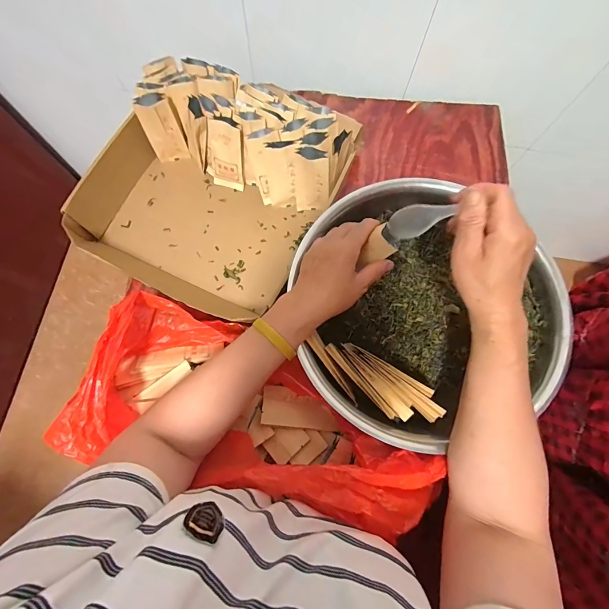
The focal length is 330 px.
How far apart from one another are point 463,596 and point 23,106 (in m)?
1.348

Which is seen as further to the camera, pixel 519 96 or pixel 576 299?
pixel 519 96

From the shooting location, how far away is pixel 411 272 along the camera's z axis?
0.445m

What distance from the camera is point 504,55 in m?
0.640

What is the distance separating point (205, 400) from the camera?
336mm

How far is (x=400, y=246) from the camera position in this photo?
17.67 inches

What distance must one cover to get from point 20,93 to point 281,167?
896mm

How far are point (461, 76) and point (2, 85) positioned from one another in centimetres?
109.5

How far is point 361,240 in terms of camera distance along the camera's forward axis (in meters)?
0.359

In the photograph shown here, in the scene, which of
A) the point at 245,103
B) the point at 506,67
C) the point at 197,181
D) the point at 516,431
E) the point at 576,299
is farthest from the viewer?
the point at 506,67

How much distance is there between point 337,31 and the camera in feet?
2.031

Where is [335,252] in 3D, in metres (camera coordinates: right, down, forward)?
(0.033, -0.054, 0.343)

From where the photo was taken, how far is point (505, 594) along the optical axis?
0.268 metres

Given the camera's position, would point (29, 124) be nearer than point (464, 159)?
No

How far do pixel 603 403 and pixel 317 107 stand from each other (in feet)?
1.667

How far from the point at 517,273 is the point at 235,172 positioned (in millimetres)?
416

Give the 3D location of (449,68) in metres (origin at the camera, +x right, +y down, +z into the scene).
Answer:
(0.298, -0.485, 0.673)

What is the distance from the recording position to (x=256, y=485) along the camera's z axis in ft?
1.072

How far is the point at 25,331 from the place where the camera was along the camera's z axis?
3.132ft

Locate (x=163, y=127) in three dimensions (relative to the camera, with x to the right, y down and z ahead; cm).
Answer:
(-21.2, -26.7, 49.3)

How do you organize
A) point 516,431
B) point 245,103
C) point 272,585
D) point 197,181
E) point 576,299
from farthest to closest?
point 197,181 → point 245,103 → point 576,299 → point 516,431 → point 272,585

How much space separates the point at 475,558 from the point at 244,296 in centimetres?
40.1
